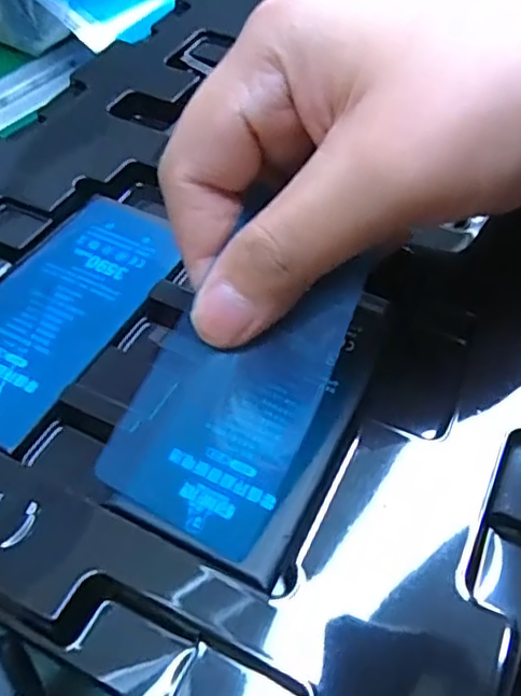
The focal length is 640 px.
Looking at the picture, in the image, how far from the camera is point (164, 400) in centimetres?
17.5

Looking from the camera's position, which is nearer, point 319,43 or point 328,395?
point 319,43

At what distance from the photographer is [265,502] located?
158mm

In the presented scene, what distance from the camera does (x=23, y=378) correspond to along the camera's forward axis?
184 millimetres

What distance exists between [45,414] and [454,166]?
121 mm

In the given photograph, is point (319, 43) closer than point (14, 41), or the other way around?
point (319, 43)

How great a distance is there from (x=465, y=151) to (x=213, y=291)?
66mm

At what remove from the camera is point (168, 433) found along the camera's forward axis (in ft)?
0.557

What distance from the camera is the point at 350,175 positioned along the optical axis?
0.421ft

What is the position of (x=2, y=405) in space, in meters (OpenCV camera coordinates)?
(-0.067, 0.014, 0.179)

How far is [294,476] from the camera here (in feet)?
0.532

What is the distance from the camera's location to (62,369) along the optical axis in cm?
18.5

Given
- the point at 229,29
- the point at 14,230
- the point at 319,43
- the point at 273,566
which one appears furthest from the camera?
the point at 229,29

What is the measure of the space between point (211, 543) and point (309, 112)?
10.0cm

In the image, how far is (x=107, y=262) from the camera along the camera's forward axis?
20.7 centimetres

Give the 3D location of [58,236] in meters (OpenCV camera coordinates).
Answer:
(-0.065, -0.037, 0.214)

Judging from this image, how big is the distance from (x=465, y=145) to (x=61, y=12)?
0.921 feet

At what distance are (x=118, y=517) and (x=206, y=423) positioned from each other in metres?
0.030

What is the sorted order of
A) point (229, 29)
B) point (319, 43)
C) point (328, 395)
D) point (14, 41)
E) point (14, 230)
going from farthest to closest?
point (14, 41) → point (229, 29) → point (14, 230) → point (328, 395) → point (319, 43)

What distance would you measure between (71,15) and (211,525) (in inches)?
11.34

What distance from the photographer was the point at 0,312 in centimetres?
19.7

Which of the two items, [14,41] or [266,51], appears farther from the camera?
[14,41]

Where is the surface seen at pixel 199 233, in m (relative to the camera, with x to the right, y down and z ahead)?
(-0.014, -0.028, 0.154)
